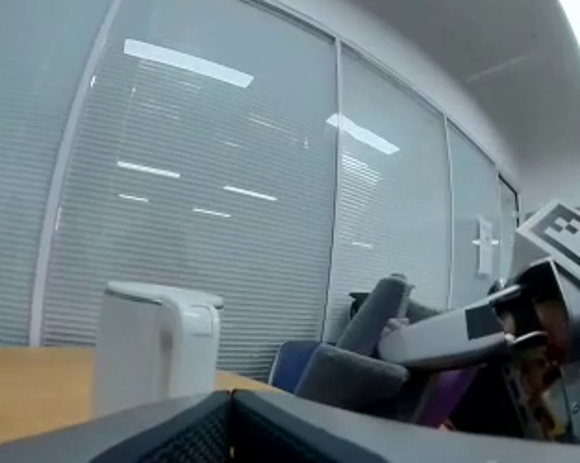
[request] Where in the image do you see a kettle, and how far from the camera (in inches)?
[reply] <156, 341>, 8 inches
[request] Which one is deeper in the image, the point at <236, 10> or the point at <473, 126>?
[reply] the point at <473, 126>
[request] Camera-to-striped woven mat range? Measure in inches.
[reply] I can't find the striped woven mat in this picture.
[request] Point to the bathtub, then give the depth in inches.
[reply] The camera can't see the bathtub from here.
